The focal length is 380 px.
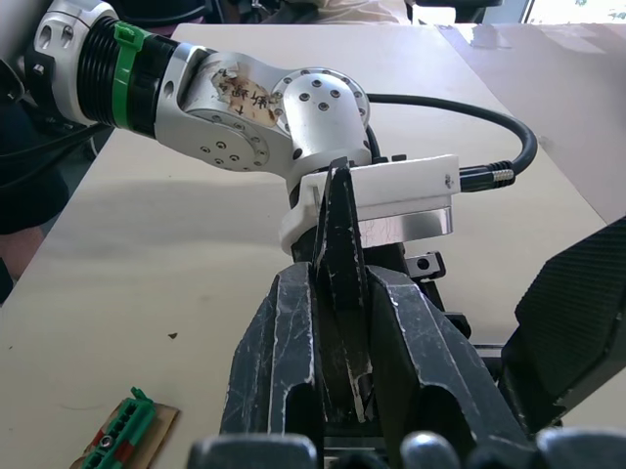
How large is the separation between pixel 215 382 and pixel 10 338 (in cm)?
11.1

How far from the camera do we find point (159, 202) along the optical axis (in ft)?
0.897

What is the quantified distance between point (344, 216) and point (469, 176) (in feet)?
0.230

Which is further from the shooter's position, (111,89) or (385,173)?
(111,89)

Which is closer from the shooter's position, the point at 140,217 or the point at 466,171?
the point at 466,171

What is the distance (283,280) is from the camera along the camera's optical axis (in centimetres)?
8.3

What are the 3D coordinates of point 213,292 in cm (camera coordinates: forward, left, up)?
(21.9, 5.7, -3.6)

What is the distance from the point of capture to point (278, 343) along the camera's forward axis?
0.065 metres

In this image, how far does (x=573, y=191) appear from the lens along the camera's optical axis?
0.294 meters

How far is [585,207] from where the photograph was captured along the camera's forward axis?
280 mm

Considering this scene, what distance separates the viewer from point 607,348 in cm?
7.9

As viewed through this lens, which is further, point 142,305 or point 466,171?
point 142,305

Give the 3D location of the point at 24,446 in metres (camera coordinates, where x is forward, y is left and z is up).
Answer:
(0.159, 0.121, -0.091)

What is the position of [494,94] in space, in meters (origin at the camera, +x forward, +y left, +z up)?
(0.415, -0.199, 0.150)

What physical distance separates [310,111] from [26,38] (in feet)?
0.492

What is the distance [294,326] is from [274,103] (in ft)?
0.543

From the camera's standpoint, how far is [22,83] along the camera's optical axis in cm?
19.8

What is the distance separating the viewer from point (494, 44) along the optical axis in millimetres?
528

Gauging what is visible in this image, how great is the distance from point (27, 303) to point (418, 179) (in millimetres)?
219

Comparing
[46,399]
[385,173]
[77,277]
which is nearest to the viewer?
[385,173]

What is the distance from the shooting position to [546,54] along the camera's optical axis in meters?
0.509

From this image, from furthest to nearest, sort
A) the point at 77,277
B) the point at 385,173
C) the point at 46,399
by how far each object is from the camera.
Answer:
the point at 77,277 > the point at 46,399 > the point at 385,173
